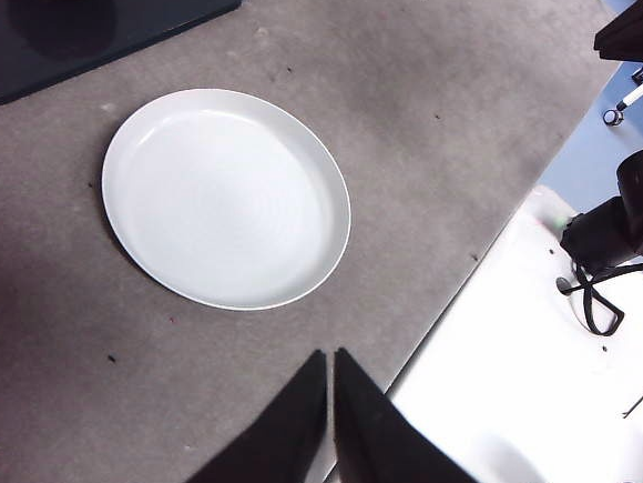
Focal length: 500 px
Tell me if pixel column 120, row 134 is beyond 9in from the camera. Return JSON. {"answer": true}
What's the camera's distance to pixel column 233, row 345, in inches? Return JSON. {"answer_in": 13.8}
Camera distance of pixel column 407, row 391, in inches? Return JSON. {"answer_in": 15.4}
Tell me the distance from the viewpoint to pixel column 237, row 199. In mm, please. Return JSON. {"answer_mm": 395}
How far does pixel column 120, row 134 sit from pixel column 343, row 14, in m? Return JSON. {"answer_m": 0.300}
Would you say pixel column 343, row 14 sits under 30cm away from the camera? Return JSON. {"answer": false}
